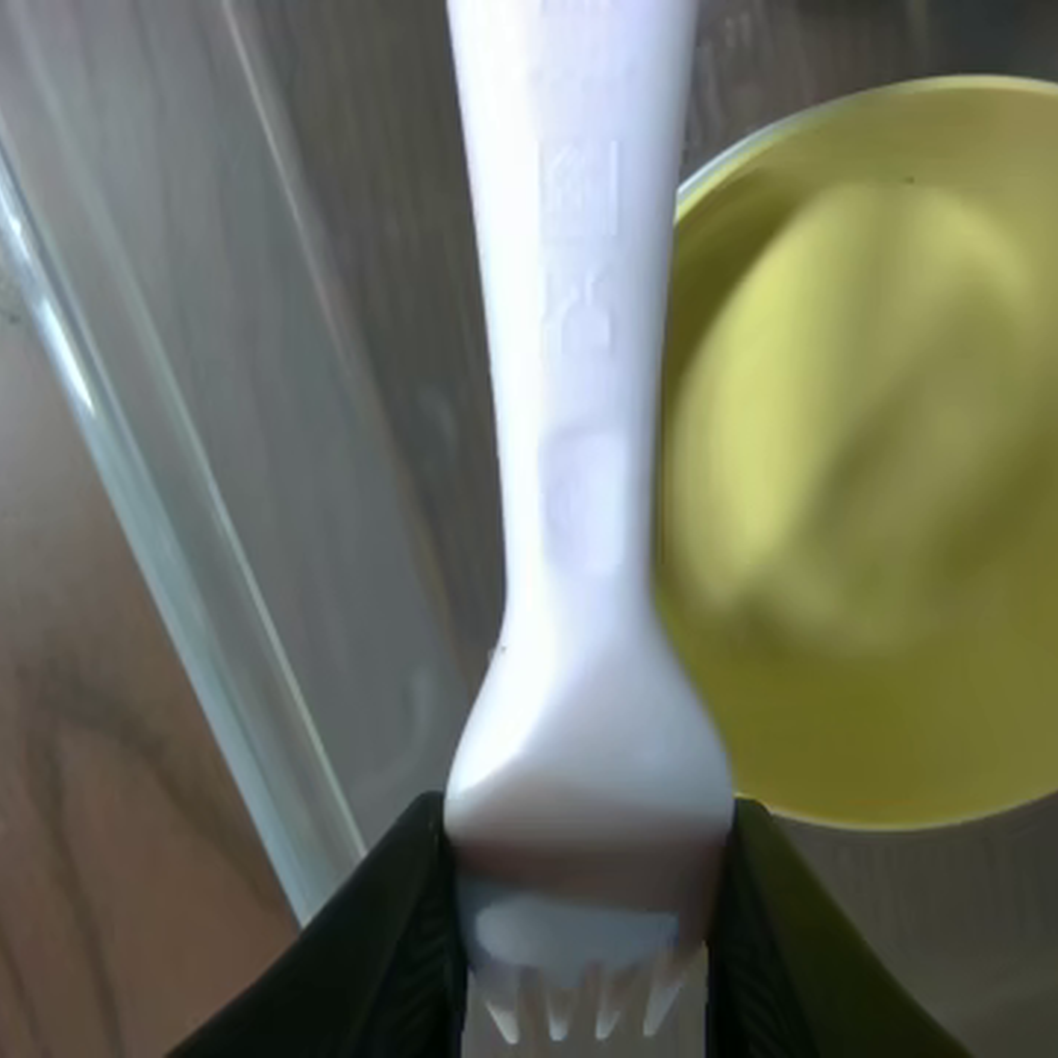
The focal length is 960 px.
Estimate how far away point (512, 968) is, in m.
0.092
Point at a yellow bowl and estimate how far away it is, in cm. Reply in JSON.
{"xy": [974, 656], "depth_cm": 17.3}
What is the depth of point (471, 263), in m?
0.193
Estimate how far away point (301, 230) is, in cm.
18.9
